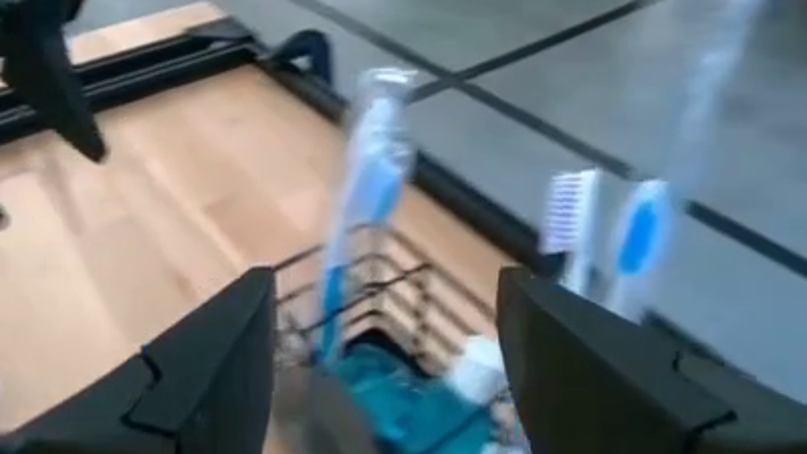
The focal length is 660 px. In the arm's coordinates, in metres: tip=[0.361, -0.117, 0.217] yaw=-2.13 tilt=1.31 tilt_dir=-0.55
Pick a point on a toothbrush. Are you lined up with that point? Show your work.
Toothbrush: pixel (644, 222)
Where the gripper would land, going straight down: below the picture
Gap right in the picture ≈ 0.085 m
Gap up in the picture ≈ 0.084 m
Picture right, in the arm's axes = (cos(yaw), sin(yaw)) = (cos(-2.13), sin(-2.13)) = (-0.531, -0.848)
Picture up, in the arm's axes = (-sin(yaw), cos(yaw)) = (0.848, -0.531)
Move = gap right × picture right + gap up × picture up = 0.085 × (-0.531, -0.848) + 0.084 × (0.848, -0.531) = (0.026, -0.117) m
New position = tip + move = (0.361, -0.117) + (0.026, -0.117) = (0.387, -0.234) m
Distance to move = √(0.026² + (-0.117)²) = 0.120 m
Lined up (within 0.02 m)? 0.120 ≥ 0.02, so no
